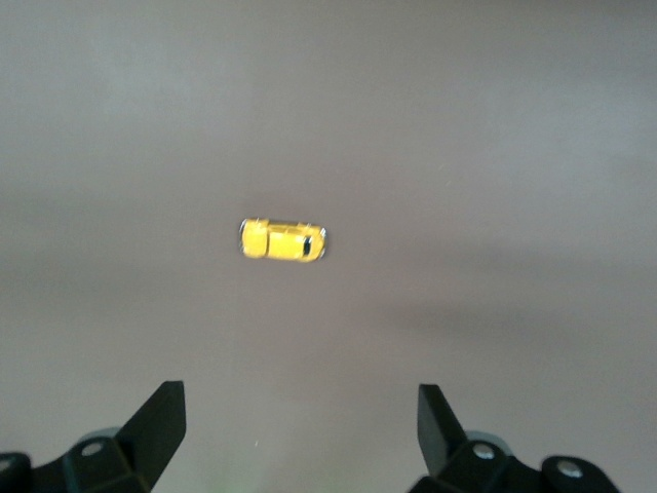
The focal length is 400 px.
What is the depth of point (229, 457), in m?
0.613
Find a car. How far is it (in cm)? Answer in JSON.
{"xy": [265, 238], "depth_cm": 49.7}
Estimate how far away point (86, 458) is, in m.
0.101
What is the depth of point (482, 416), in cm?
58.8
